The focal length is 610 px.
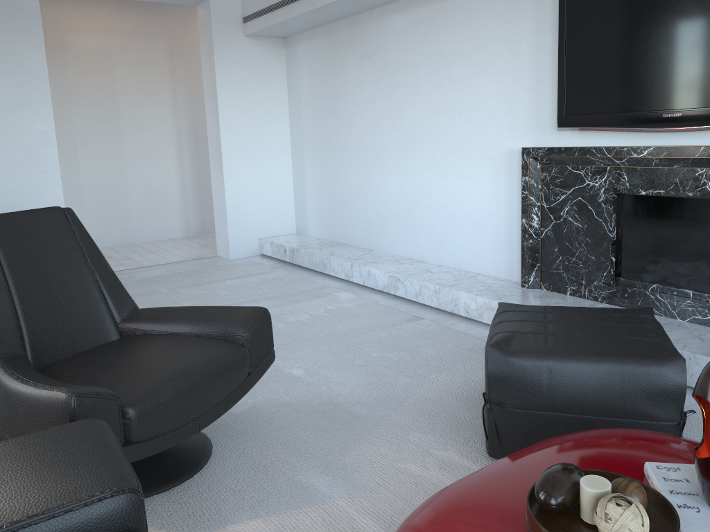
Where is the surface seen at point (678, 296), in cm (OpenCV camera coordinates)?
(145, 25, 275)

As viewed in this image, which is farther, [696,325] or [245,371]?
[696,325]

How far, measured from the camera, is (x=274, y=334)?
3247 millimetres

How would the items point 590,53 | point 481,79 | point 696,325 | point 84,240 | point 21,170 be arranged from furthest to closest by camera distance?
point 21,170 > point 481,79 > point 590,53 > point 696,325 > point 84,240

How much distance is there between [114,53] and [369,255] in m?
3.58

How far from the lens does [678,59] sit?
2493 mm

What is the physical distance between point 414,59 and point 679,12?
181cm

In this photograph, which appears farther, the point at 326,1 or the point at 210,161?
the point at 210,161

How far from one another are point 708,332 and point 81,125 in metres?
5.63

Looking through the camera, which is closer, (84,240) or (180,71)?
(84,240)

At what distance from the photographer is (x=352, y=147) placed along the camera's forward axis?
4742mm

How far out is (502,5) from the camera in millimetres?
3352

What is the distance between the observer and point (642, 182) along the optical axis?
278 cm

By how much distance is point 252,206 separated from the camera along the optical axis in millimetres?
5425

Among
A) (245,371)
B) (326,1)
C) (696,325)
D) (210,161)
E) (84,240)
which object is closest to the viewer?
(245,371)

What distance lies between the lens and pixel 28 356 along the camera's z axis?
6.24ft

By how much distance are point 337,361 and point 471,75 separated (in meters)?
1.88

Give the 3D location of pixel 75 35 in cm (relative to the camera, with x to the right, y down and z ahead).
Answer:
(-269, -198, 592)

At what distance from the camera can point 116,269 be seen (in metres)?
5.13

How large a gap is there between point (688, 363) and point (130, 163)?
18.1 feet

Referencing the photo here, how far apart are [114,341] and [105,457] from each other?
3.30ft

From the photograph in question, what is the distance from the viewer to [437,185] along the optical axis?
3.98 meters

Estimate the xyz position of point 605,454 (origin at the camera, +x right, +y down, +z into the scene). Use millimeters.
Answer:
(554, 472, 1358)
